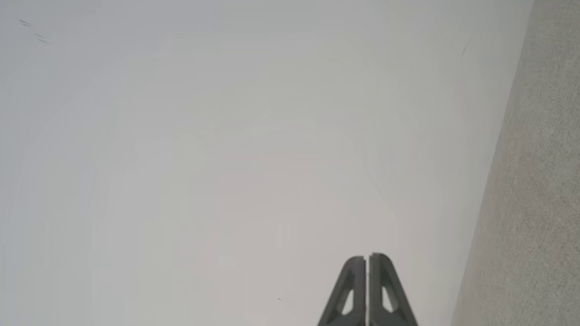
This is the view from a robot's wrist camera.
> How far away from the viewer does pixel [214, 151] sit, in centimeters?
64.4cm
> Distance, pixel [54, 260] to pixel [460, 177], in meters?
0.800m
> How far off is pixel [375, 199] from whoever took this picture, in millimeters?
627mm
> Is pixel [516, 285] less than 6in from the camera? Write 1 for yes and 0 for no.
0
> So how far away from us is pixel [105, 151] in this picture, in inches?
26.5in
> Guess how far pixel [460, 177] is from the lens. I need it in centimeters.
57.8cm
